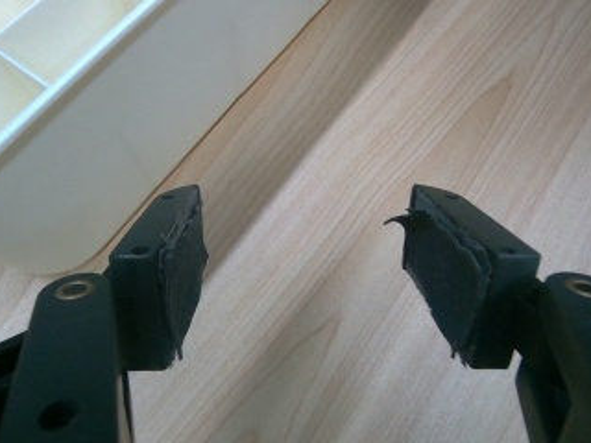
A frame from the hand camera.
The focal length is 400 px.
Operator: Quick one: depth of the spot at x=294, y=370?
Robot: 14.4 centimetres
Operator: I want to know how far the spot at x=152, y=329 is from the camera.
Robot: 7.6 centimetres
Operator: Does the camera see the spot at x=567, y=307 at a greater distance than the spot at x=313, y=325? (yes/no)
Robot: no
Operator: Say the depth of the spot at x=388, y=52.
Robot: 20.1 centimetres
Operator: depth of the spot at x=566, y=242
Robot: 16.4 centimetres
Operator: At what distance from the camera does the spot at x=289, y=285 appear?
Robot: 15.5 centimetres
